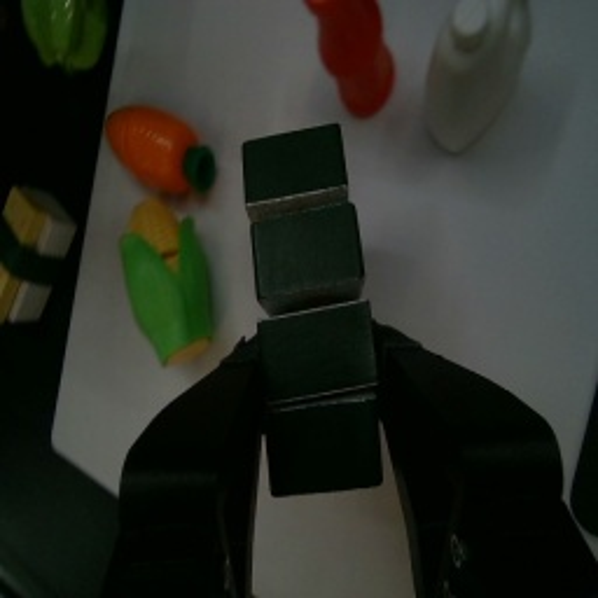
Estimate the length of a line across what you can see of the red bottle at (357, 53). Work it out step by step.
Real size ≈ 3.0 cm
Edge pixels: (322, 63), (386, 46)
Size in the image = √((386 - 322)² + (63 - 46)²) = 66 px
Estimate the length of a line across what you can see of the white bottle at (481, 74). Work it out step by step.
Real size ≈ 3.5 cm
Edge pixels: (430, 58), (514, 85)
Size in the image = √((514 - 430)² + (85 - 58)²) = 88 px
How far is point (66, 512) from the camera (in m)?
0.26
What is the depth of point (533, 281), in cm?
15.5
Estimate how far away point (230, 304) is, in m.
0.21
